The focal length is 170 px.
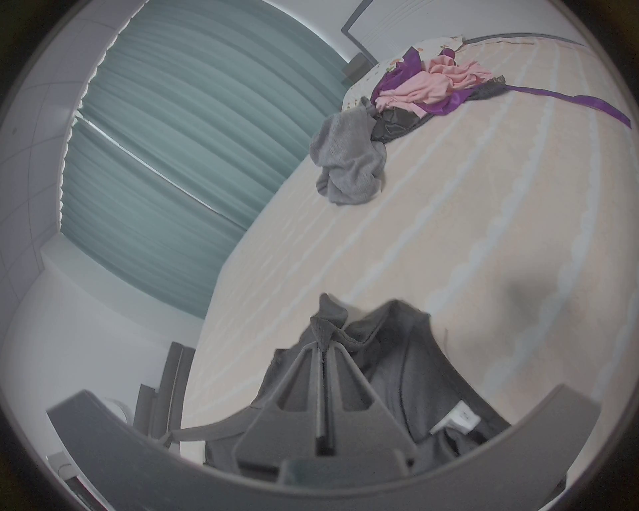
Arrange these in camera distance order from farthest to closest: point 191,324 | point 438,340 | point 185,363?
point 191,324 > point 185,363 > point 438,340

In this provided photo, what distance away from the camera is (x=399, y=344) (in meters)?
0.120

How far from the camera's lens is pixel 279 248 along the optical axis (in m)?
0.480

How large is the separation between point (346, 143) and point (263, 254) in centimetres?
42.7

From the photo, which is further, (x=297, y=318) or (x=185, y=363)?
(x=185, y=363)

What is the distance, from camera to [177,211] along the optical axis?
4.373 ft

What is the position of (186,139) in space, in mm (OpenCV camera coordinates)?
(-1080, -943, 1011)

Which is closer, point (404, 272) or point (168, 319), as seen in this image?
point (404, 272)

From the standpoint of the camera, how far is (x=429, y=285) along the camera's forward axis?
0.457 ft

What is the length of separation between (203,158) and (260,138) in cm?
50.4

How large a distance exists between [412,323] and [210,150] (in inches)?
65.61

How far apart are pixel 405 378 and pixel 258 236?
811 mm

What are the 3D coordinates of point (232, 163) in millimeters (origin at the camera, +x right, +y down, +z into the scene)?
(-720, -771, 1240)

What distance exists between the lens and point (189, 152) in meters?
1.078

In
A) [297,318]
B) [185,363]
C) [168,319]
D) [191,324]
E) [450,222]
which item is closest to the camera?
[450,222]

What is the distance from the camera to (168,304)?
1.900 meters

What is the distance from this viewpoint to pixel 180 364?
1.437 metres

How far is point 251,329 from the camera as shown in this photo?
1.181 ft

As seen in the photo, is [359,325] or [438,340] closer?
[438,340]

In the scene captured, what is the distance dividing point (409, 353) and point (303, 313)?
17.1cm

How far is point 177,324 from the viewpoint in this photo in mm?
1798

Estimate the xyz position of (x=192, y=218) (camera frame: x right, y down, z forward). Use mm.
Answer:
(-1217, -362, 1413)

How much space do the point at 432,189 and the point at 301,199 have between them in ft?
1.427
